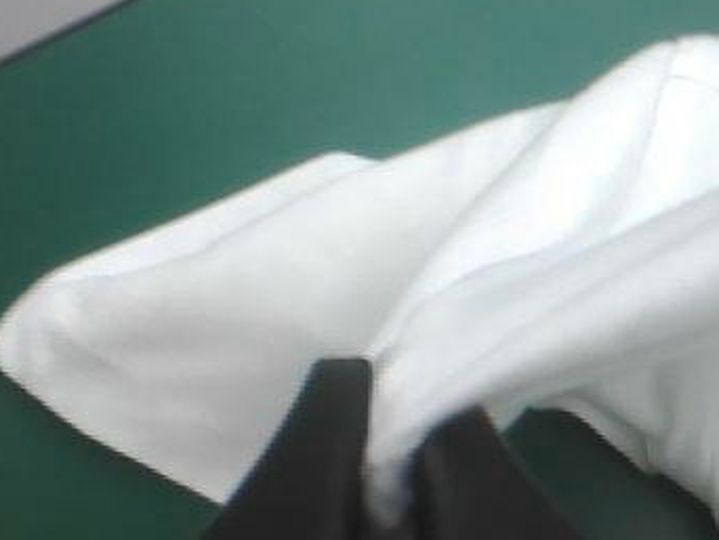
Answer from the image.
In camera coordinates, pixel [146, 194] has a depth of 0.241 meters.
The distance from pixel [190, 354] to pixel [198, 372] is 0.004 meters.
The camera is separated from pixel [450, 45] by 0.240 meters.
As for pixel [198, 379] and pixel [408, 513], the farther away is pixel [198, 379].
